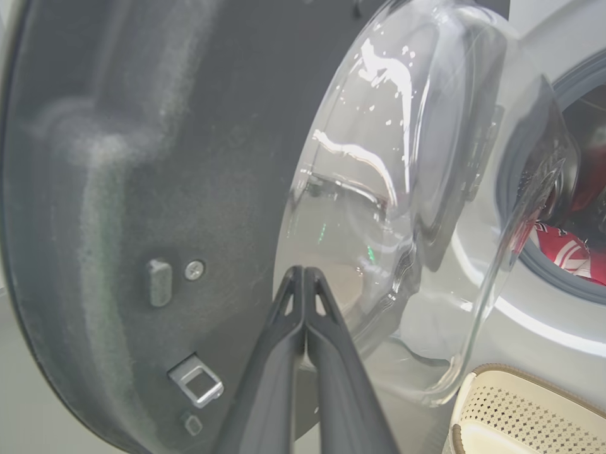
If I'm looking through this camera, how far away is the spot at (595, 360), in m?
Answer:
Roughly 0.385 meters.
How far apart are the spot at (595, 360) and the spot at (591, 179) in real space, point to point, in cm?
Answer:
23.8 centimeters or so.
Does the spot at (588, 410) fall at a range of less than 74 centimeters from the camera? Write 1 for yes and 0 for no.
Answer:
1
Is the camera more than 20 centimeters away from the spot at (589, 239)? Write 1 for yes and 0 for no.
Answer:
1
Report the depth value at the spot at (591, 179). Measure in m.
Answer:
Estimated at 0.382 meters.
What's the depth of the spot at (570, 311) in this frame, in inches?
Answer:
Around 15.2 inches.
